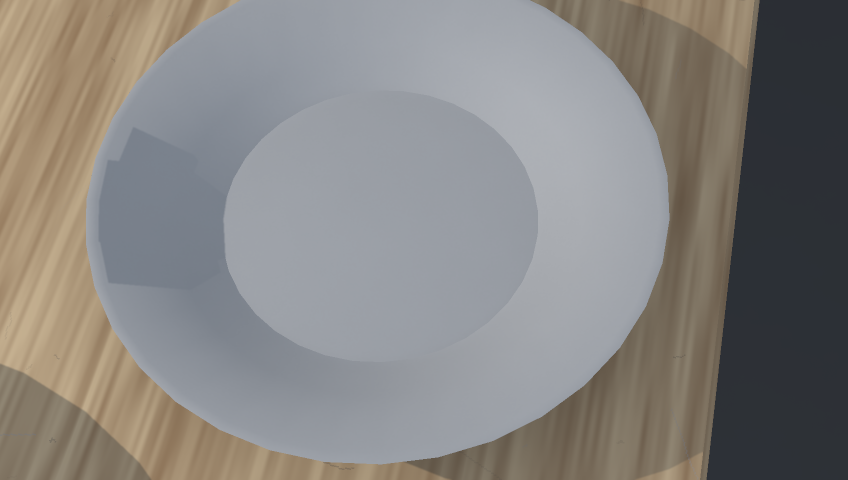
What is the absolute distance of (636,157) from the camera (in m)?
0.39

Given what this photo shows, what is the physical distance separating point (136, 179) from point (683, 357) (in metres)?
0.17

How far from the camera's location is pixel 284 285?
0.39m

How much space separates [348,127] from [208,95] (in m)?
0.05

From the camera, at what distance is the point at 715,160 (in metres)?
0.41

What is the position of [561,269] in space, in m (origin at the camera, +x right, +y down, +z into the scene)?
(0.041, 0.009, 0.384)

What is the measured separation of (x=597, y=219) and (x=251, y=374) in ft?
0.37

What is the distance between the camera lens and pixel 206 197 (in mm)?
403

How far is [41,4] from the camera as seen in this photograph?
45.3 centimetres

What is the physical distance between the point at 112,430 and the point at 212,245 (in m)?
0.06

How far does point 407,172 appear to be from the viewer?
0.41m

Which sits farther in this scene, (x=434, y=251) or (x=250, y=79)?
(x=250, y=79)

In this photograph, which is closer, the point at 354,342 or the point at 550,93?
the point at 354,342

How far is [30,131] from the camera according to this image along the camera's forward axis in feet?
1.40

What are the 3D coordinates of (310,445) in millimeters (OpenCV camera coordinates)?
(-30, 55, 345)

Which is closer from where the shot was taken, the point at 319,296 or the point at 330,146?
the point at 319,296

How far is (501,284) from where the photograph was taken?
1.271 ft
